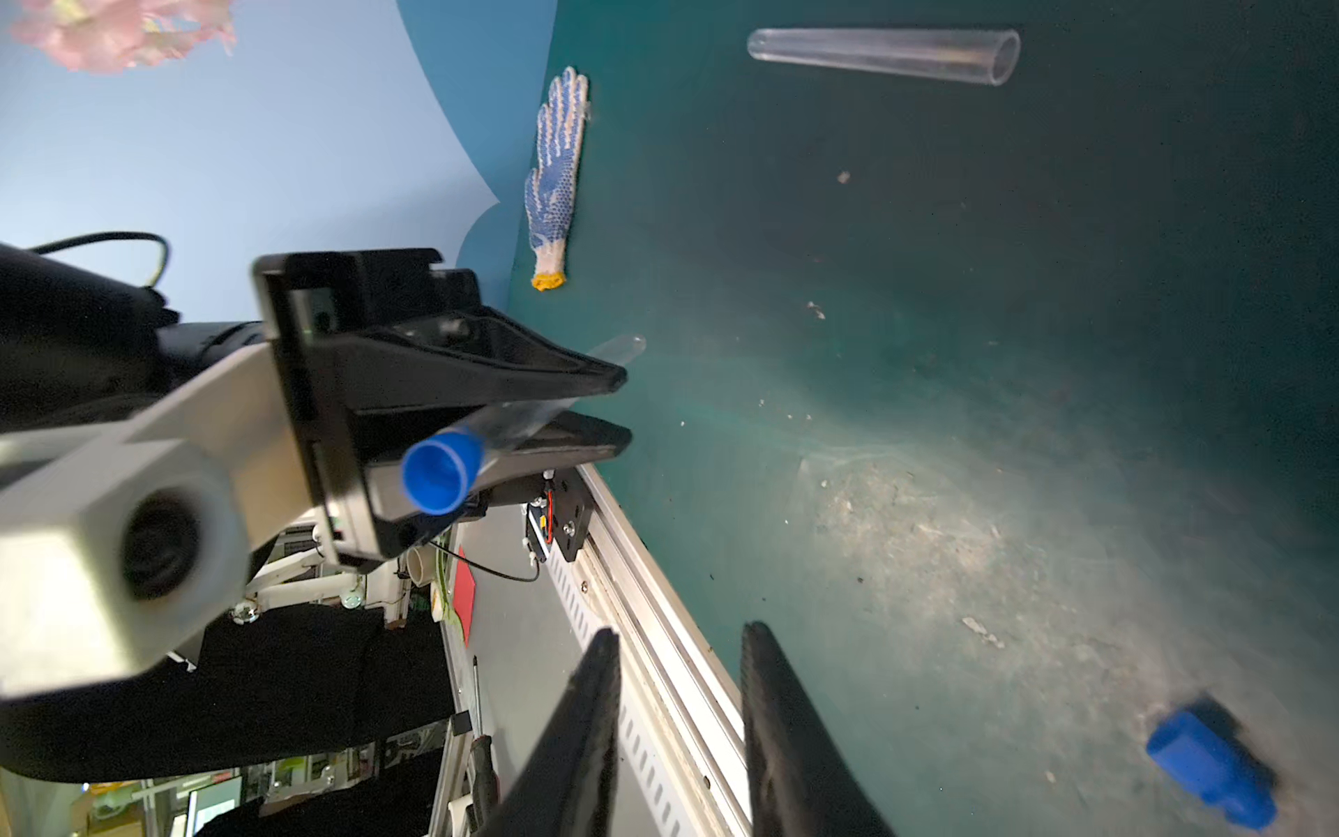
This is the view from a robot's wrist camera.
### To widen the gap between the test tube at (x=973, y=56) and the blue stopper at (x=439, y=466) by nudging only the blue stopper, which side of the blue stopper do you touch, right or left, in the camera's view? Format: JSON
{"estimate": "right"}

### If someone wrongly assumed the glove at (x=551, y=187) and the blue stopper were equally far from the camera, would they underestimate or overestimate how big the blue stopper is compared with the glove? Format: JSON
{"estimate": "overestimate"}

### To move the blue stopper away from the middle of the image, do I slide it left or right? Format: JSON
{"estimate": "left"}

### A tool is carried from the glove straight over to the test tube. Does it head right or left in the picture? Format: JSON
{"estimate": "right"}

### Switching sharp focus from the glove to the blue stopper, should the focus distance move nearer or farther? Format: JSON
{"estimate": "nearer"}

